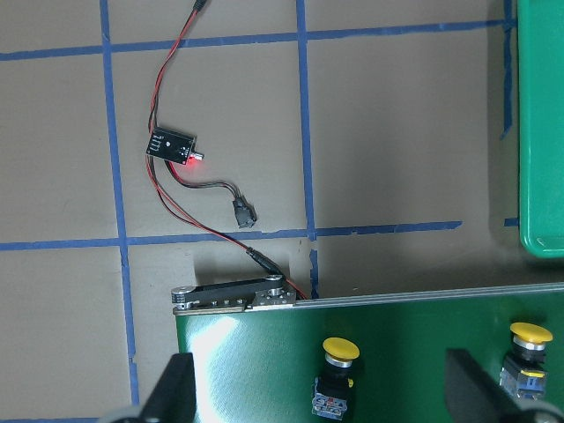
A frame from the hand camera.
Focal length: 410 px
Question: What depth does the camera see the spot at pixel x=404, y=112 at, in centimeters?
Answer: 49 centimeters

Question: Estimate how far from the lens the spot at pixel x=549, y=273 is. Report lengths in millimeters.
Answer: 506 millimeters

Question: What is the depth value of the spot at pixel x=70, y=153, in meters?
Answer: 0.51 meters

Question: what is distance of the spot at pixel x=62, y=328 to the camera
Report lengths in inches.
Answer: 21 inches

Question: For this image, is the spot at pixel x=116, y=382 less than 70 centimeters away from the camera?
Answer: Yep

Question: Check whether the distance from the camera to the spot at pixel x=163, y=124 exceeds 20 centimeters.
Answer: Yep

